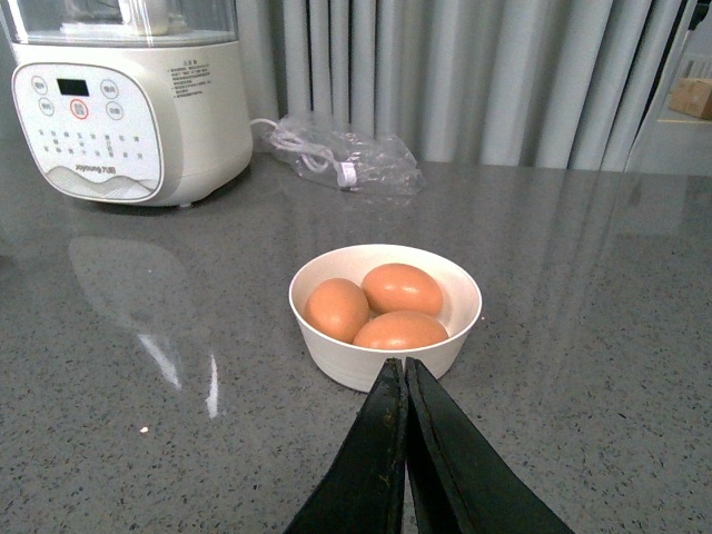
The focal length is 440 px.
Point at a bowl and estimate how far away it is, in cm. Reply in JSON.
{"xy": [352, 366], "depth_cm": 23.9}
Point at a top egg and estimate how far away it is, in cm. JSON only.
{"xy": [394, 286], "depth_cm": 29.3}
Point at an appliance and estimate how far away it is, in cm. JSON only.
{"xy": [129, 86], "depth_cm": 39.1}
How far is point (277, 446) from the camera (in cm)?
22.7
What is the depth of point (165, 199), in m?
0.461
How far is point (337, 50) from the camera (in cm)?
60.3
